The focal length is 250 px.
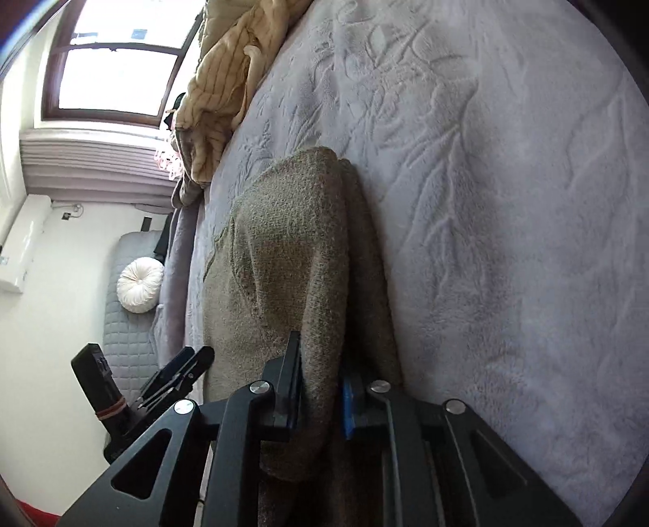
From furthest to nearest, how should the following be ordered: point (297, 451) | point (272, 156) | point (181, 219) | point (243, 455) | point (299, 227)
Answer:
point (181, 219)
point (272, 156)
point (299, 227)
point (297, 451)
point (243, 455)

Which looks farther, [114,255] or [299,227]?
[114,255]

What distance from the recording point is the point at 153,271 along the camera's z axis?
1144 millimetres

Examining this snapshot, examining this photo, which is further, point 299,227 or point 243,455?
point 299,227

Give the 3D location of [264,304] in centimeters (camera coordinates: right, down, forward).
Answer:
(-2.8, 1.4, 12.6)

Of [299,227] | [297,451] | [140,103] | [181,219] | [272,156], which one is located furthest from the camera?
[140,103]

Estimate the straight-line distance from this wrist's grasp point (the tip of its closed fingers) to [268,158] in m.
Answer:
0.155

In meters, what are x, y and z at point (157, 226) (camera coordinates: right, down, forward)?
(-1.297, -0.412, 1.669)

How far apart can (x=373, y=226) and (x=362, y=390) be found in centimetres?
6.3

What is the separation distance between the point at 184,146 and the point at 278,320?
39.3 centimetres

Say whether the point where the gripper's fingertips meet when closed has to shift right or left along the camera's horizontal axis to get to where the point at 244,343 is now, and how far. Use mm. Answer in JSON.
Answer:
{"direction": "left", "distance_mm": 48}

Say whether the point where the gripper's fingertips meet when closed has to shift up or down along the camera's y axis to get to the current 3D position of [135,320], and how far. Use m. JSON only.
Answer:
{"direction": "down", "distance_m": 0.197}

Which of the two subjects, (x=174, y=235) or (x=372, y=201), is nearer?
(x=372, y=201)

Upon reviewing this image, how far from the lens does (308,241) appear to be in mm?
100

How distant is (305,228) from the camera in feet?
0.331

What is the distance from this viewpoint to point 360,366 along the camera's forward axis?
0.086m

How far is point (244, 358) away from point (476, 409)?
13.3cm

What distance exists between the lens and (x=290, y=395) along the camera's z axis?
74 mm

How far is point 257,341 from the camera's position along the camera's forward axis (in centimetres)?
13.7

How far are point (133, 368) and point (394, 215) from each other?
4.539 feet

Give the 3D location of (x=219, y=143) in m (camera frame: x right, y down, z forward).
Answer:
(-0.174, -0.235, 0.366)

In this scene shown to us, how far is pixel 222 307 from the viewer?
0.180 m

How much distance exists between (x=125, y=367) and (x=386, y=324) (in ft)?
4.561

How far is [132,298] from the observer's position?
105.3 cm

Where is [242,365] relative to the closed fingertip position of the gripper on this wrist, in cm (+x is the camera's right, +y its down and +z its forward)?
(-5.1, 2.1, 2.0)

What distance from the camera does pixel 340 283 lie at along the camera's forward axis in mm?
91

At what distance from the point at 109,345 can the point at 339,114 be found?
4.833 feet
